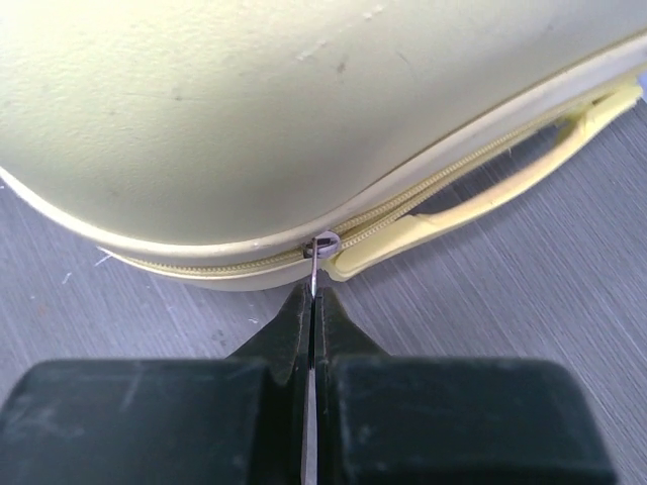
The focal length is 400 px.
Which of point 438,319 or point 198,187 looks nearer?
point 198,187

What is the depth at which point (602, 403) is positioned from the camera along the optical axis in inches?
10.59

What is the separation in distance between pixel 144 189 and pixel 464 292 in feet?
0.74

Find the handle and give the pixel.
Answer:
(505, 193)

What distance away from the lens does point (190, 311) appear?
254 millimetres

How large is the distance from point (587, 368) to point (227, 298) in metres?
0.25

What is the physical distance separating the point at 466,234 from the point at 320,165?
19.9 centimetres

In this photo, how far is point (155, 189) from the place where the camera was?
4.60 inches

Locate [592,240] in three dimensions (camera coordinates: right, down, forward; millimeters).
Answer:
(208, -5, 298)

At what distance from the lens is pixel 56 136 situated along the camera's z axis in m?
0.10

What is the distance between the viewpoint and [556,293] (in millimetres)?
284

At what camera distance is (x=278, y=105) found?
0.336 feet

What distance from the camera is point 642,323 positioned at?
0.29 metres

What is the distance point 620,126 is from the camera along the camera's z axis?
0.33 metres

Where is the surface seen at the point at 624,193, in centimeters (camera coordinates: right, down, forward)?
(24.2, -4.2, 31.1)

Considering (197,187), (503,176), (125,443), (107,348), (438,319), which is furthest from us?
(503,176)

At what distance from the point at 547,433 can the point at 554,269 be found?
0.987ft

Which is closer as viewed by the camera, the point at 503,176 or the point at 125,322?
the point at 125,322
